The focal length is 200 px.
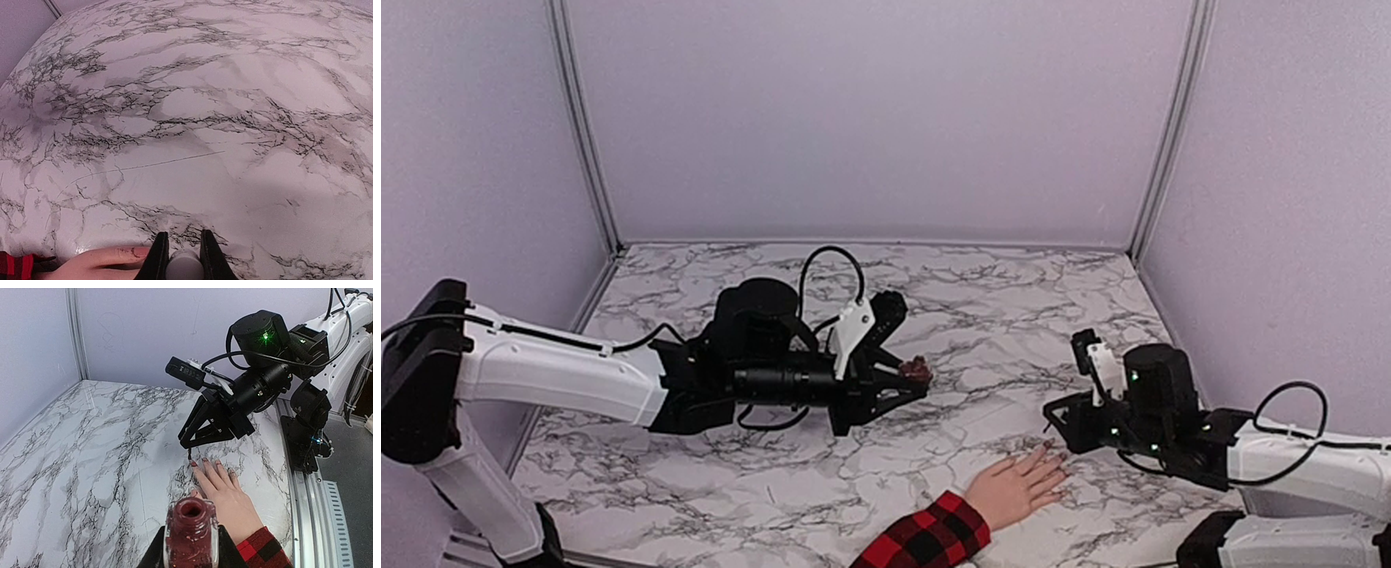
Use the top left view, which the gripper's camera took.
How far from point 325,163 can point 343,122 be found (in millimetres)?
57

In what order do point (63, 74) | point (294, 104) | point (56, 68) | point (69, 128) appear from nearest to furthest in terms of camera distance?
point (294, 104) < point (69, 128) < point (63, 74) < point (56, 68)

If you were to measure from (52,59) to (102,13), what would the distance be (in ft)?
0.639

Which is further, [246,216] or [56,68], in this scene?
[56,68]

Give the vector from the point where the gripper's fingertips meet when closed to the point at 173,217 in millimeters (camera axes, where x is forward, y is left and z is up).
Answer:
(82, 8, -21)

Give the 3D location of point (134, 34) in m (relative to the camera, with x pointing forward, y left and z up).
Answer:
(0.345, 0.091, 0.200)

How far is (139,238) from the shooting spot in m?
0.173

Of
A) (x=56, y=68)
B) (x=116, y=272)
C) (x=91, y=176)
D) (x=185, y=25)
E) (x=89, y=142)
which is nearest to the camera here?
(x=116, y=272)

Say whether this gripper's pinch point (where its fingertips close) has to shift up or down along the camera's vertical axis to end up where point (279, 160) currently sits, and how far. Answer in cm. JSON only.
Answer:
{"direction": "up", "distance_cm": 3.1}

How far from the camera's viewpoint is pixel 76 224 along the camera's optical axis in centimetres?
19.5

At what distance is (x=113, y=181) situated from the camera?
8.22 inches

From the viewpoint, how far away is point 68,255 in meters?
0.178

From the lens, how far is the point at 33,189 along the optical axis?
235mm

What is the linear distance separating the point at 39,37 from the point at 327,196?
1.012 metres

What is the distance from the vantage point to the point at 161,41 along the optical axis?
0.306 meters

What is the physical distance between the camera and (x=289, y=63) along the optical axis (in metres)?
0.223

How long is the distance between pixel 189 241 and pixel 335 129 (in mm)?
186

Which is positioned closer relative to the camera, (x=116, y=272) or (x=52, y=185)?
(x=116, y=272)

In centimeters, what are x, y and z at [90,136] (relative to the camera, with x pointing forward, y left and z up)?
(24.8, 12.1, 0.2)

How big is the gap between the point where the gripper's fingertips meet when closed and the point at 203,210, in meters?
0.082

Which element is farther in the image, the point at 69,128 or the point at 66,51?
the point at 66,51

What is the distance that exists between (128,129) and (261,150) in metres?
0.152

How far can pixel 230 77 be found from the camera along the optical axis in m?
0.234

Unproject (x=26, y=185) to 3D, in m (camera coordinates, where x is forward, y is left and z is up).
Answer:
(0.243, 0.243, -0.074)

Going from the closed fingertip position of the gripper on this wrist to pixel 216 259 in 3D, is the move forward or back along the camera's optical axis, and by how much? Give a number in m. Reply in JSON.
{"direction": "back", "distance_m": 0.029}

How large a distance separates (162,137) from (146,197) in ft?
0.219

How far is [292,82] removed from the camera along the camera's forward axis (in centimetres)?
20.9
